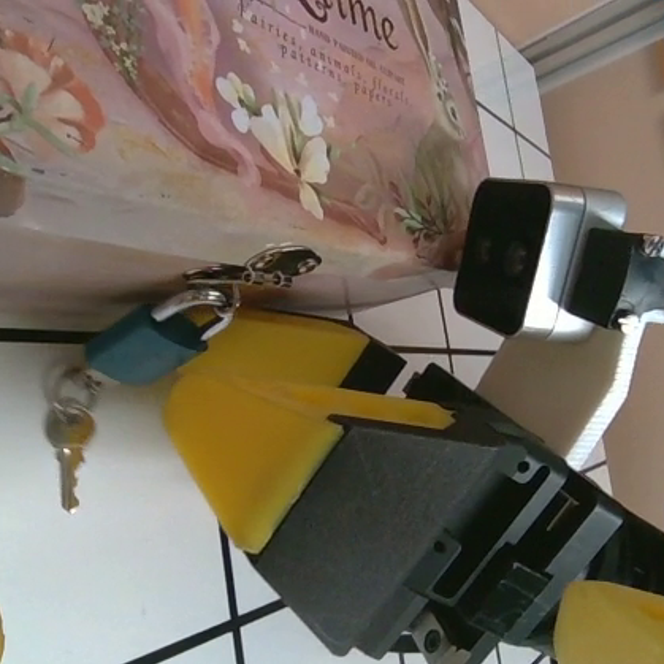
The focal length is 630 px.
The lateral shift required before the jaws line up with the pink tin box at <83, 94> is 3.2 centimetres to the left.
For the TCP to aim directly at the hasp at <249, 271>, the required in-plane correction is 0.7 centimetres to the left and 2.8 centimetres up.
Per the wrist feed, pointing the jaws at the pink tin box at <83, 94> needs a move up.
